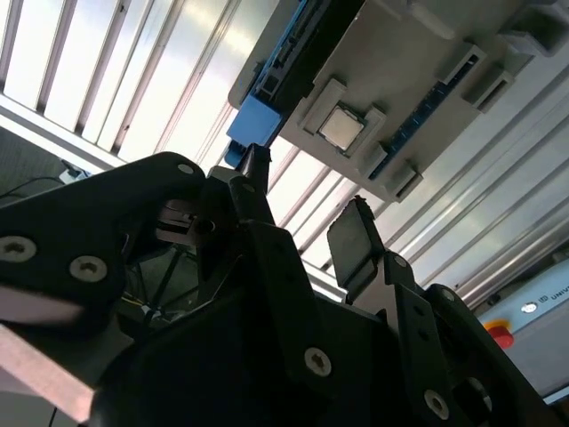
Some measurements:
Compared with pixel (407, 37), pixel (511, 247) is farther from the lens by twelve centimetres.
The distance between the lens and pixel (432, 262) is forty-four centimetres.
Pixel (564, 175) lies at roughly thirty-seven centimetres from the camera.
